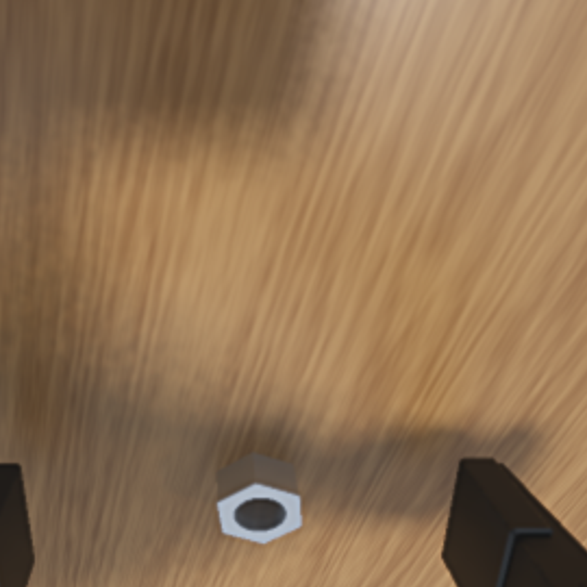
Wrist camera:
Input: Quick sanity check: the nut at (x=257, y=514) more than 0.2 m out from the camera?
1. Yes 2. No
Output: 2
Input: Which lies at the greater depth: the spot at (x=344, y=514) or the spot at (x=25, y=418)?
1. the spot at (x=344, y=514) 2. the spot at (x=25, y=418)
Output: 1
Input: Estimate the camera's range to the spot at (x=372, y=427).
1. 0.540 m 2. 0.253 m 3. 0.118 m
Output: 3
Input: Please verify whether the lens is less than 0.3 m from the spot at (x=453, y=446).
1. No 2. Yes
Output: 2
